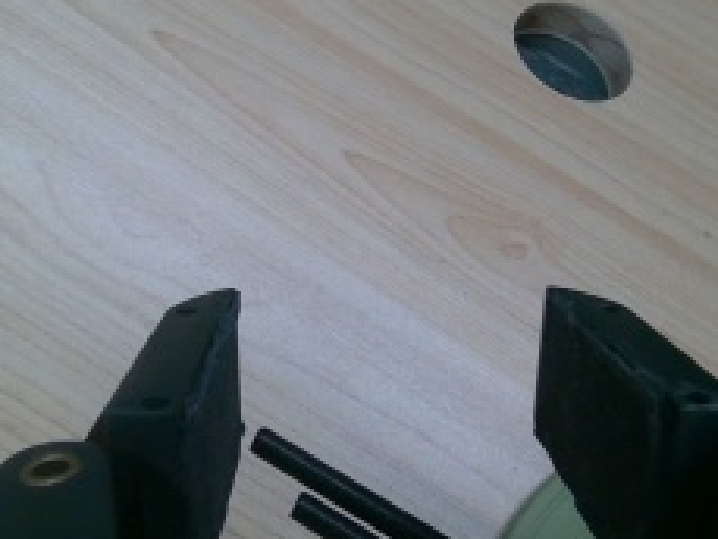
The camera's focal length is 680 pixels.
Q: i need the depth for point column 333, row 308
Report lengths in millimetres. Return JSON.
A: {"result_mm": 198}
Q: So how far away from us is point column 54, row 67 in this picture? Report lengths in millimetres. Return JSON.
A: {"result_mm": 210}
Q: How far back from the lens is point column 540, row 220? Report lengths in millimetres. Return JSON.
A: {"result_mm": 230}
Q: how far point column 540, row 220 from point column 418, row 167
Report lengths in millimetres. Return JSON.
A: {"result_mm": 44}
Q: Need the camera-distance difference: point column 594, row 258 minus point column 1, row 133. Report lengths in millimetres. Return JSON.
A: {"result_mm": 32}
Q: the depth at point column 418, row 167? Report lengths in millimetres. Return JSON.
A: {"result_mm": 227}
